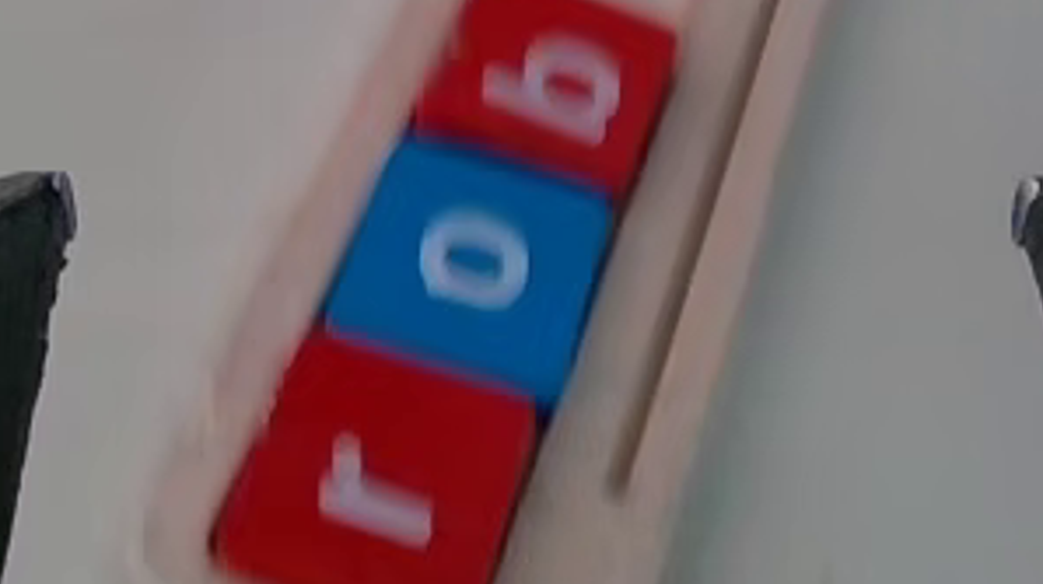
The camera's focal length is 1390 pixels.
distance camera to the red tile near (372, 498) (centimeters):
15.9
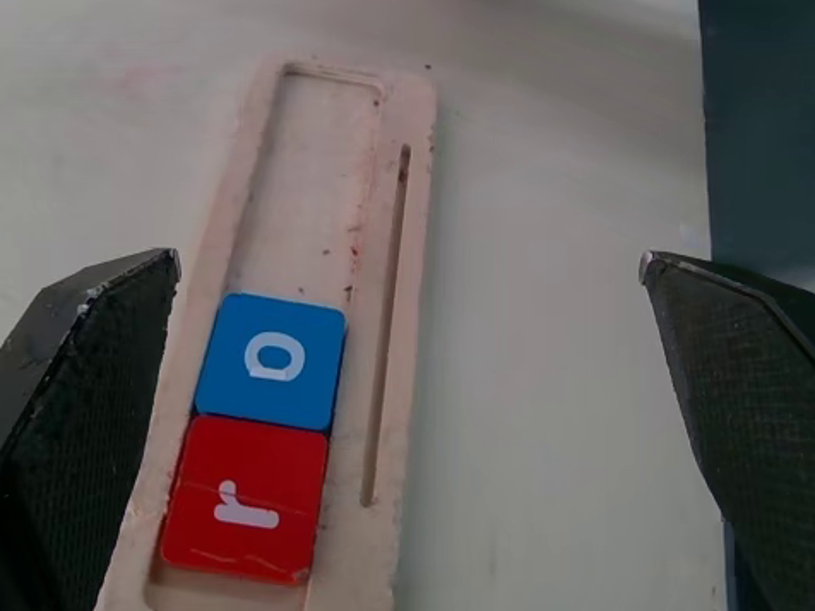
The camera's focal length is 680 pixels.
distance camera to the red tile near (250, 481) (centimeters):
14.3
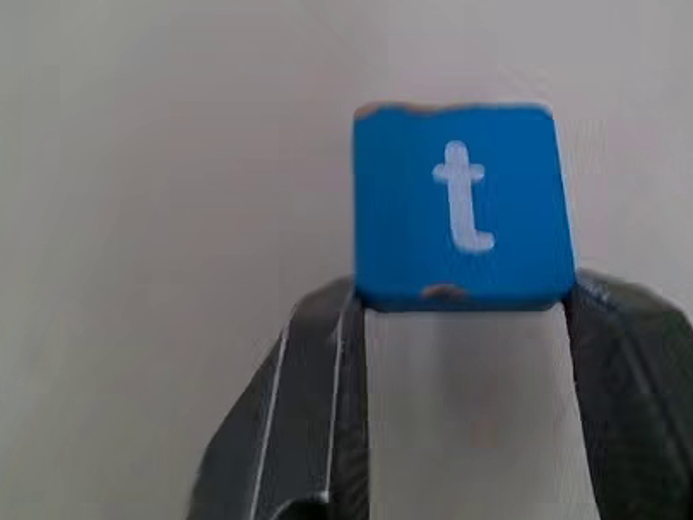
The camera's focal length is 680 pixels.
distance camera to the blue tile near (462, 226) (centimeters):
9.6
